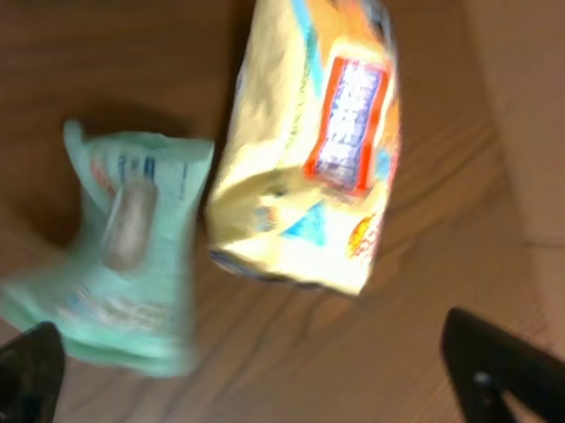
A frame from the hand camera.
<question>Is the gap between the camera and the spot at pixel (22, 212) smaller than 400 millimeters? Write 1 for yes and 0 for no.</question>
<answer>1</answer>
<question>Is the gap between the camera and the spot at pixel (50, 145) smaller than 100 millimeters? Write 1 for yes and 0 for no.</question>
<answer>0</answer>
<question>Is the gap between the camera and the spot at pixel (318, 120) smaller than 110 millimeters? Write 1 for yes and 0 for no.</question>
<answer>0</answer>
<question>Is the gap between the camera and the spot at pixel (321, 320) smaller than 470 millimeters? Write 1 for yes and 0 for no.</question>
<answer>1</answer>
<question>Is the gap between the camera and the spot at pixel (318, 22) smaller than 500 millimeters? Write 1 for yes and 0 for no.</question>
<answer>1</answer>
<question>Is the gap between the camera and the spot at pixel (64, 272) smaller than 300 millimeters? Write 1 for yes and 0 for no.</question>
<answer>1</answer>
